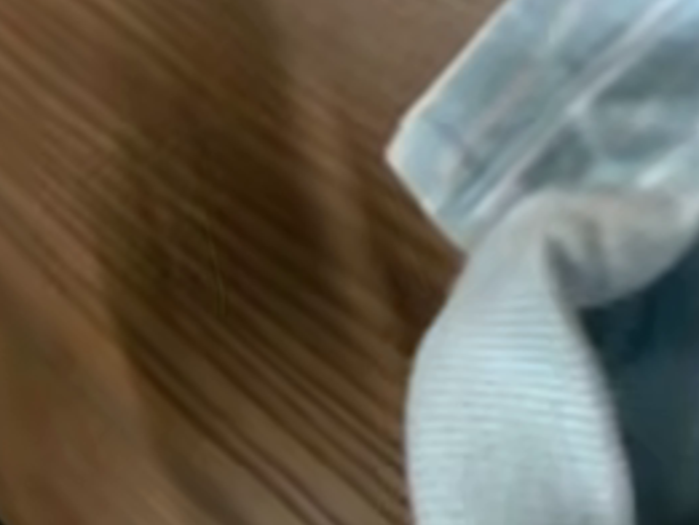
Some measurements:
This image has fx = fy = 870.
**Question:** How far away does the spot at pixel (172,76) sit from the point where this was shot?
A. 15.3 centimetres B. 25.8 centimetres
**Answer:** B.

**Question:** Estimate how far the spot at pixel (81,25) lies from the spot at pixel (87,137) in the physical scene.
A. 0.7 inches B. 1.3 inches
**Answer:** B.

